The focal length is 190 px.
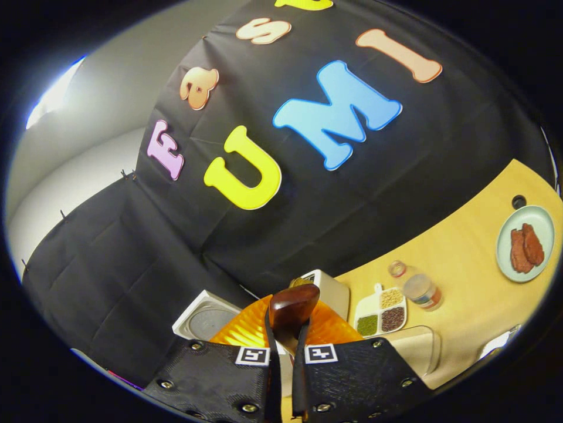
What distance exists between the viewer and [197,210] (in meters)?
0.841

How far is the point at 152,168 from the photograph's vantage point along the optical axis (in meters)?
0.843

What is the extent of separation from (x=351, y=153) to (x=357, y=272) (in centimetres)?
46.8

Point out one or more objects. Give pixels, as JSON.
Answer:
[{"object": "pale green plate", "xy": [525, 243]}, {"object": "tabletop", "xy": [471, 264]}]

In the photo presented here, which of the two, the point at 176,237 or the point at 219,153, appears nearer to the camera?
the point at 219,153

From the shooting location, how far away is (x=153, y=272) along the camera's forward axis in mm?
1053

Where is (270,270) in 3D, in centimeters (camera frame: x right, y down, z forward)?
(-5.2, 31.6, 85.6)

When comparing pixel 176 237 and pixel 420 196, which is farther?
pixel 176 237

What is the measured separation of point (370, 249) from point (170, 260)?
3.589 ft

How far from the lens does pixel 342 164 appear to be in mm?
548

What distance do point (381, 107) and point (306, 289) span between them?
0.575 metres

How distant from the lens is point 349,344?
0.201ft

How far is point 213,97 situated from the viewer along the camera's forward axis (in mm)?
574

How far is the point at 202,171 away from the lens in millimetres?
739

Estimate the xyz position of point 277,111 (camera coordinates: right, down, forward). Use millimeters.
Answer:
(-14, -367, 534)

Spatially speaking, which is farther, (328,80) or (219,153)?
(219,153)

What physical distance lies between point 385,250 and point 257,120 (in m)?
0.699

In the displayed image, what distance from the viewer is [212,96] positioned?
0.573 metres
